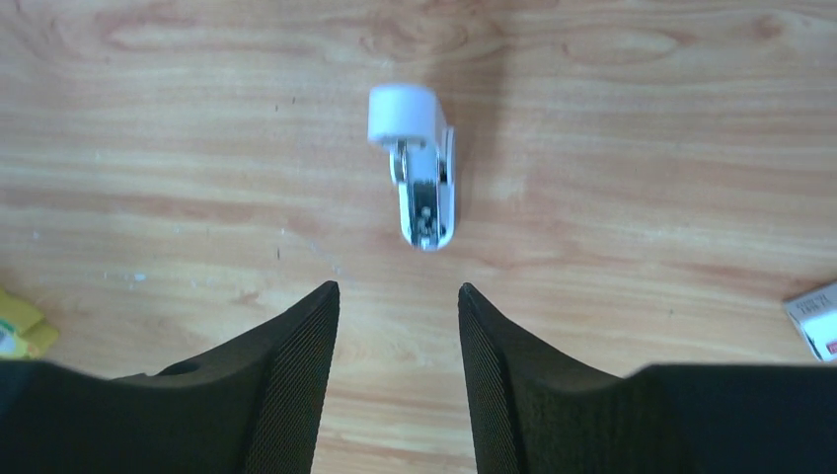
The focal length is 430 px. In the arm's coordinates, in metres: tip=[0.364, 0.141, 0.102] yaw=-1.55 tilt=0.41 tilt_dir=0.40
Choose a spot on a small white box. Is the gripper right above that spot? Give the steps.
Small white box: pixel (811, 308)
Spot straight below the gripper: (425, 211)
Gap right in the picture ≈ 0.192 m
Gap up in the picture ≈ -0.042 m
Picture right, in the arm's axes = (cos(yaw), sin(yaw)) = (cos(-1.55), sin(-1.55)) = (0.021, -1.000)
Picture up, in the arm's axes = (-sin(yaw), cos(yaw)) = (1.000, 0.021)
Move = gap right × picture right + gap up × picture up = 0.192 × (0.021, -1.000) + (-0.042) × (1.000, 0.021) = (-0.038, -0.193) m
Target = tip + move = (0.364, 0.141) + (-0.038, -0.193) = (0.326, -0.052) m
Distance to move = √((-0.038)² + (-0.193)²) = 0.197 m
Lined up (within 0.02 m)? 0.197 ≥ 0.02, so no
